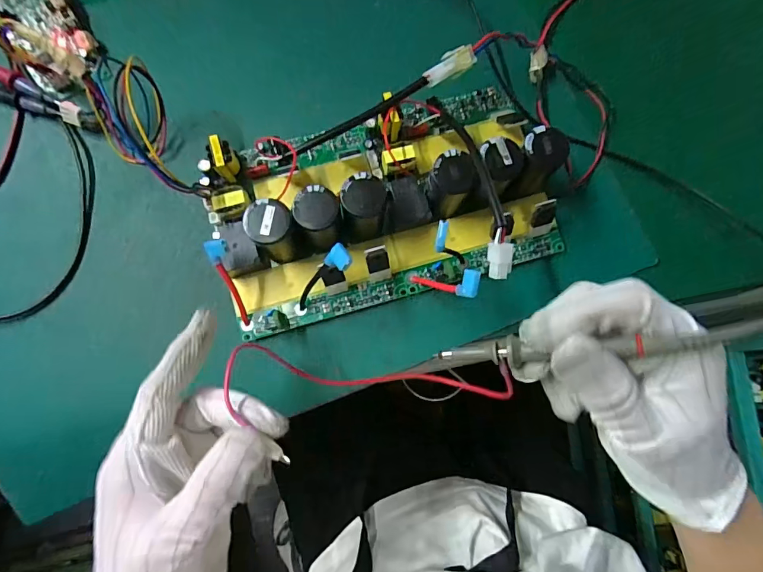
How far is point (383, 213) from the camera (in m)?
0.259
